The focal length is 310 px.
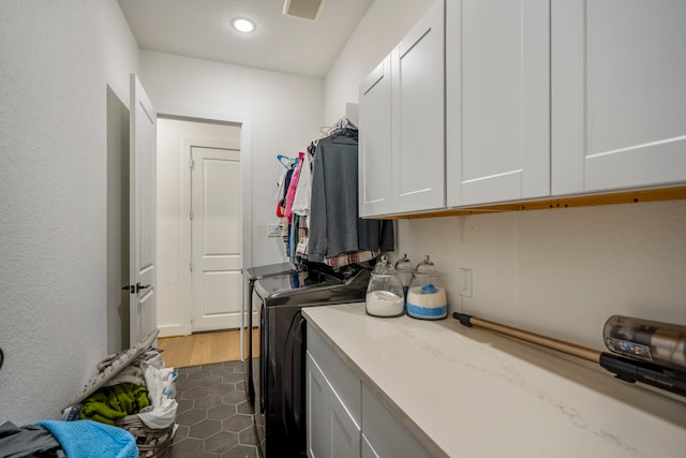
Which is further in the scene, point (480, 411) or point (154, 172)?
point (154, 172)

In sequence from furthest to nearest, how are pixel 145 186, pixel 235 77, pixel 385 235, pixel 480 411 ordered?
1. pixel 235 77
2. pixel 145 186
3. pixel 385 235
4. pixel 480 411

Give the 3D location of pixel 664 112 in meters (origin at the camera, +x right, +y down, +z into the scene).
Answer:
(0.51, -0.19, 0.50)

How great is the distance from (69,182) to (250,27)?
166 centimetres

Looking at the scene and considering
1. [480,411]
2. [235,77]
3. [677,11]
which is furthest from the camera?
[235,77]

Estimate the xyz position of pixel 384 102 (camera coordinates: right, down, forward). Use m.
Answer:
(0.18, -0.55, 1.37)

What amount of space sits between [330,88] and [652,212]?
261 centimetres

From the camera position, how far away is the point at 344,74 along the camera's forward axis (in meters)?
2.52

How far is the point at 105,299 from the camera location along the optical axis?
1.74m

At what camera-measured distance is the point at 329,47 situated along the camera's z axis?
8.36ft

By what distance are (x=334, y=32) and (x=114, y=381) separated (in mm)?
2569

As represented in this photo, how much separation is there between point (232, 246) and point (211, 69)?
1937mm

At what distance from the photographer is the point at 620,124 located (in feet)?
1.81

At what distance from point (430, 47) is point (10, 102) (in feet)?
4.38

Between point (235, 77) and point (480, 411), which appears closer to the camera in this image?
point (480, 411)

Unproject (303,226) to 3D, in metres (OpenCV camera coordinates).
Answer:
(-0.24, -0.01, 1.95)

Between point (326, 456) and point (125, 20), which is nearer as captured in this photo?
point (326, 456)

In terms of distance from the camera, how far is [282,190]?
2.61 meters

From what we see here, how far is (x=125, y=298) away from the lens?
6.89 ft

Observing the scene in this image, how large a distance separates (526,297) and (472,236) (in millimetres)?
317

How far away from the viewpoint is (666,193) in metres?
0.62

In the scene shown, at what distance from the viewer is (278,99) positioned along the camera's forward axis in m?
2.94

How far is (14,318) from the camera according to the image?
0.96 metres
